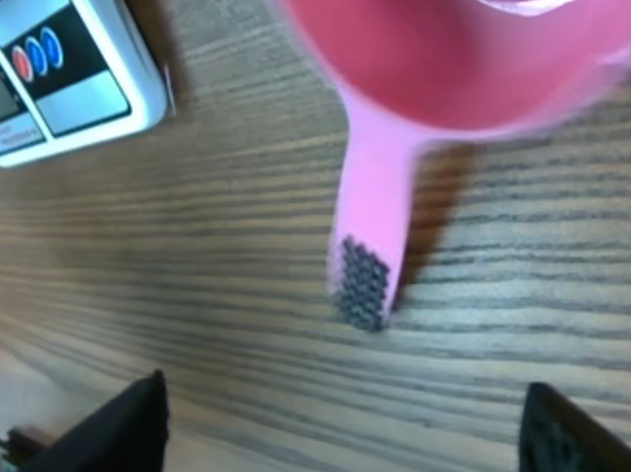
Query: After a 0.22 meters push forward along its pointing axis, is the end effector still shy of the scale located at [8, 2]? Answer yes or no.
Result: no
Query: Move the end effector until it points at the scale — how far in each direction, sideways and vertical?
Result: 0.121 meters to the left and 0.038 meters up
